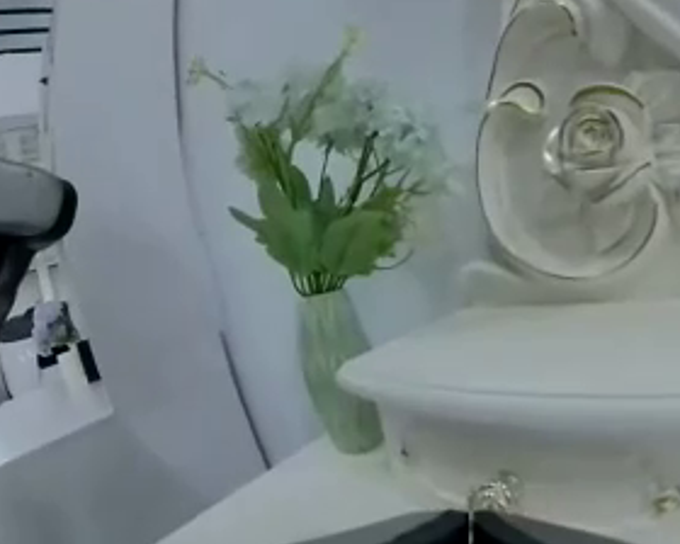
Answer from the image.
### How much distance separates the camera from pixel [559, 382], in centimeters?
11 centimeters

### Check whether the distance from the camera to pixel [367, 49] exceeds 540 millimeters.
no

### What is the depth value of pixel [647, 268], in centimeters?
17 centimeters

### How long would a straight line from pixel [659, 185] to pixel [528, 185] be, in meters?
0.08 meters

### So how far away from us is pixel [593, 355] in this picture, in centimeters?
12 centimeters

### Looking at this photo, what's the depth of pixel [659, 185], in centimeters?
15 centimeters

